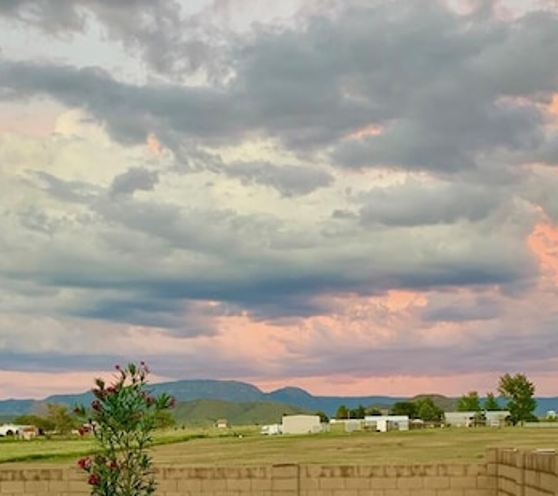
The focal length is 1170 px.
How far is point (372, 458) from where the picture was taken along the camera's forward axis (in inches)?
2148

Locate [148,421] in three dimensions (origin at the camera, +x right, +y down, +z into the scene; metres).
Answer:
(-1.32, 1.74, 11.79)

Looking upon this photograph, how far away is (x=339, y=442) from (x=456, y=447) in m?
11.8

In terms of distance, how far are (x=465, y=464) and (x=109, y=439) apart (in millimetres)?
13243

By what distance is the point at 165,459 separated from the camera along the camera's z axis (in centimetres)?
5240

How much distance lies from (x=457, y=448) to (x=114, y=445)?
167 ft

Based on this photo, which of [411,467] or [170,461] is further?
[170,461]

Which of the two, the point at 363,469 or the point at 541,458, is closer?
the point at 541,458

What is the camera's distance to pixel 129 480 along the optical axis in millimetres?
11811

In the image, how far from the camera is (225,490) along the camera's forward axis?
23.9 metres

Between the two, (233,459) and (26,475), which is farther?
(233,459)

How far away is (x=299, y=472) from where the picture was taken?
2389cm

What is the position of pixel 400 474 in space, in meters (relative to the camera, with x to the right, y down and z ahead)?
(2.44, 4.57, 23.83)

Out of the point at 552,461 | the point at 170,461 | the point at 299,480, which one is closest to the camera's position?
the point at 552,461

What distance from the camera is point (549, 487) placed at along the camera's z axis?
16.1 meters

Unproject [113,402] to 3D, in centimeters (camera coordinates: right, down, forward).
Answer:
(-168, 156, 1184)

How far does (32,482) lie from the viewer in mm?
24767

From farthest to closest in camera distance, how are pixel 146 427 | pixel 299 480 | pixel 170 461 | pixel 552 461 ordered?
pixel 170 461
pixel 299 480
pixel 552 461
pixel 146 427

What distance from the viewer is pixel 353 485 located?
2368cm

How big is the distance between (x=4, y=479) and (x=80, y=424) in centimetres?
1348

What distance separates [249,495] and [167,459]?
2941 cm

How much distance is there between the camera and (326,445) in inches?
2672

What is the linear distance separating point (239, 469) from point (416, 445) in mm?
42854
